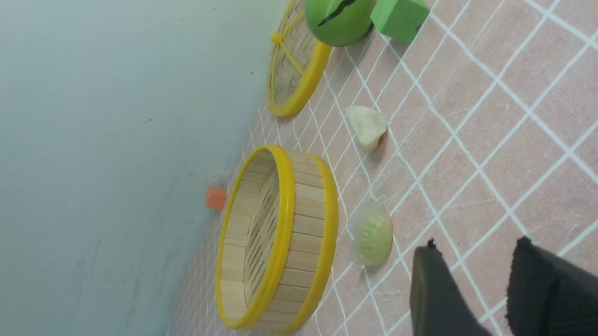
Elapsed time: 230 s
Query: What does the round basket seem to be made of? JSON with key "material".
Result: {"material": "bamboo or wood"}
Query: Between the pale green dumpling at (373,233) and the steamer at (306,233), which is further from where the shot was taken?
Result: the steamer
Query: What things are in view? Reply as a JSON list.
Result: ["round basket with yellow rims", "round yellow-rimmed item", "pale green dumpling", "cream dumpling", "green striped round object", "green block", "orange block", "black gripper fingers"]
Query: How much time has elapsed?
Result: 230 s
Query: camera to point (170,126) distance pls
(Unit: cm)
Result: 82.7 cm
Query: Camera-to-point (378,192) range? (Unit: cm)
Result: 39.4 cm
Query: Estimate the distance between the camera and point (268,189). (Unit: cm)
Result: 57.6 cm
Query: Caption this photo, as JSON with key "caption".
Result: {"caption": "Toy dumplings and a round yellow-rimmed basket on a tiled surface"}
